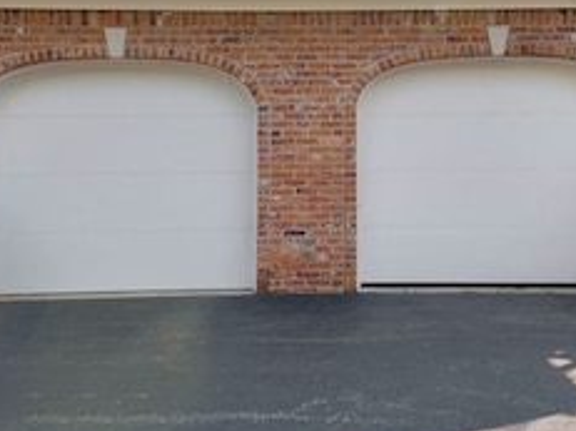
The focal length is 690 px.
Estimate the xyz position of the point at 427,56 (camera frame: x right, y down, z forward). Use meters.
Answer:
(1.29, -1.49, 6.16)

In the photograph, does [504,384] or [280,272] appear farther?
[280,272]

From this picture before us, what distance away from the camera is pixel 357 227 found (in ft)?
21.4

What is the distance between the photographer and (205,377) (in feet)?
15.2

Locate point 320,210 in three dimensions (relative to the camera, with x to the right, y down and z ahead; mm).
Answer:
(306, -80, 6410)

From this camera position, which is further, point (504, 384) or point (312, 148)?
point (312, 148)

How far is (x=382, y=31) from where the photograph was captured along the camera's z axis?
6.13 metres

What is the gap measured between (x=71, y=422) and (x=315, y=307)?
8.45ft

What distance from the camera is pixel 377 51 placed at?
20.2 ft

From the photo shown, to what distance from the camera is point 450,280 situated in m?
6.63

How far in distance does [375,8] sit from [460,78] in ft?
3.46

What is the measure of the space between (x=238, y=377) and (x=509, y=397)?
5.51ft

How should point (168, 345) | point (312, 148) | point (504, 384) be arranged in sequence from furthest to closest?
1. point (312, 148)
2. point (168, 345)
3. point (504, 384)

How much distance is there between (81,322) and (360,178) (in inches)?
108

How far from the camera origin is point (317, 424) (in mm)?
3933

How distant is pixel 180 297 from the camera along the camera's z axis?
655 centimetres

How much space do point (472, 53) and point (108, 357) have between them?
13.2 ft

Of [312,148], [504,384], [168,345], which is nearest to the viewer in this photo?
[504,384]

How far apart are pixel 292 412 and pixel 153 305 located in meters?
2.58

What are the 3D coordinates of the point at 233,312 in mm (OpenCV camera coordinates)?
(-461, 787, 6033)

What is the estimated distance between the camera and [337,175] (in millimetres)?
6360

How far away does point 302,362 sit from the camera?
15.9 feet

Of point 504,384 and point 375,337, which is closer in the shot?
point 504,384
